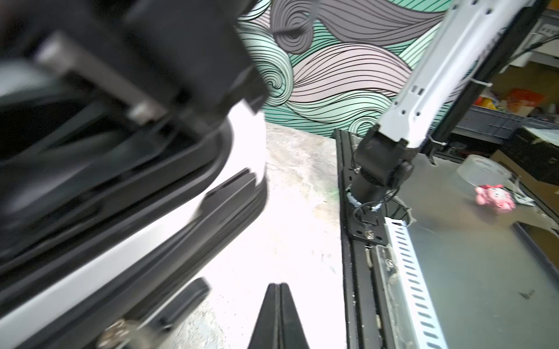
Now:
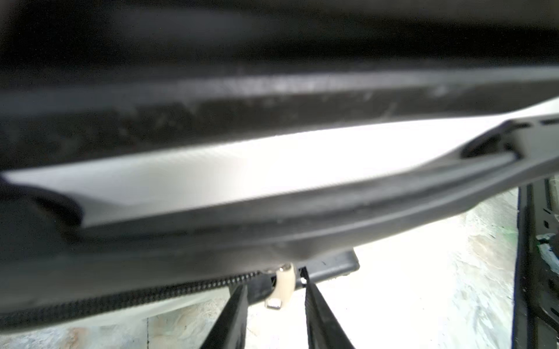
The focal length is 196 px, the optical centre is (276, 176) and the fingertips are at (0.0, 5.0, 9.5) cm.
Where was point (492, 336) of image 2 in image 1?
[331, 269]
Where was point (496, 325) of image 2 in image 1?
[333, 260]
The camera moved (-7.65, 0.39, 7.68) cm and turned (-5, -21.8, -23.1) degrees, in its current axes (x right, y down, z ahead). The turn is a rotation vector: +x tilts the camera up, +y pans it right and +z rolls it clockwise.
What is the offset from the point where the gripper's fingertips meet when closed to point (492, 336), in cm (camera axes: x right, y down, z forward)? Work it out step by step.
Match in image 1: (331, 269)
Lens distortion: small
Without the rotation = (331, 269) rotated by (5, 21.8, 23.1) degrees = (372, 293)
Parallax in x = 372 - 492 = -120 px
Pixels from centre = 372 - 276 = 96 px
Depth = (focal length · move right - pixels from centre · move ahead) / parallax = (196 · (-7.65) - 96 · 7.68) / (-120) = (-1499.4 - 737.28) / (-120) = -2236.68 / (-120) = 18.6 cm
Right of the camera ≈ 20.6 cm
Down from the camera ≈ 14.3 cm
From the fingertips = (right, down, depth) - fingertips = (20.6, 14.3, 18.6) - (0.0, 5.0, 9.5) = (20.6, 9.3, 9.1) cm
Would closing now pinch that exact spot? no
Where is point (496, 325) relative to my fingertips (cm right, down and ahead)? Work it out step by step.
Match in image 1: (333, 260)
Lens distortion: small
Without the rotation = (333, 260) rotated by (5, 21.8, 23.1) degrees = (379, 286)
Parallax in x = 379 - 496 = -117 px
Pixels from centre = 379 - 276 = 103 px
Depth = (focal length · move right - pixels from centre · move ahead) / parallax = (196 · (-7.65) - 103 · 7.68) / (-117) = (-1499.4 - 791.04) / (-117) = -2290.44 / (-117) = 19.6 cm
Right of the camera ≈ 22.2 cm
Down from the camera ≈ 14.0 cm
From the fingertips = (right, down, depth) - fingertips = (22.2, 14.0, 19.6) - (0.0, 5.0, 9.5) = (22.2, 9.0, 10.1) cm
Would closing now pinch that exact spot? no
